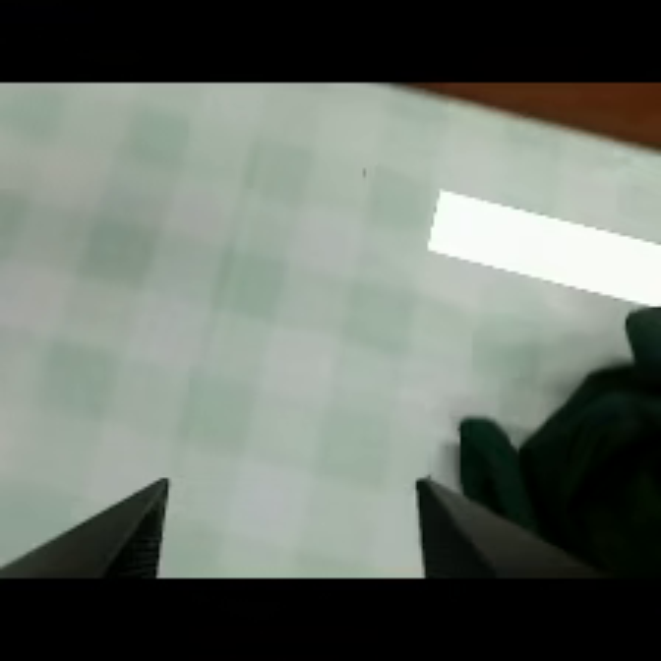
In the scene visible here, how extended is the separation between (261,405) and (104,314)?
10.7 centimetres

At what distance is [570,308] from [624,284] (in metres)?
0.042

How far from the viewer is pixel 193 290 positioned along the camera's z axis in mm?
408

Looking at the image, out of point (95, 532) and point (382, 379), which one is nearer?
point (95, 532)

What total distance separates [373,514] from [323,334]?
0.110m

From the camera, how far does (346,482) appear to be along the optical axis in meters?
0.380

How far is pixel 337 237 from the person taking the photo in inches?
16.89

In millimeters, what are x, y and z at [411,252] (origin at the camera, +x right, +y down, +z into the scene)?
(79, -73, 430)

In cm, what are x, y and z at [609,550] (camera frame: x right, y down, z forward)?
(17.7, 10.1, 37.2)

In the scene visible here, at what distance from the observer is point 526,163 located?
0.458 metres

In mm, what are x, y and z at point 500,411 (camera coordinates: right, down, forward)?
(127, 26, 402)

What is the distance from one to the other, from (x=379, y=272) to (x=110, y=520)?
29.7 cm

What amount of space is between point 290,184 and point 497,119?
0.509ft

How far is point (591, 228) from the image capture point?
44.7 centimetres

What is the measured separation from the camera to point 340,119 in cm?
45.7

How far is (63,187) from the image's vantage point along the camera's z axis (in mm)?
422

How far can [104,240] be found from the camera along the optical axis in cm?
41.3

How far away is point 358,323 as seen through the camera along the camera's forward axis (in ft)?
1.350

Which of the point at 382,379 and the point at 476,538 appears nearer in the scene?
the point at 476,538

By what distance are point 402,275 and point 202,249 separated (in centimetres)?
12.6

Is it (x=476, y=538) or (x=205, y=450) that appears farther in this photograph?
(x=205, y=450)
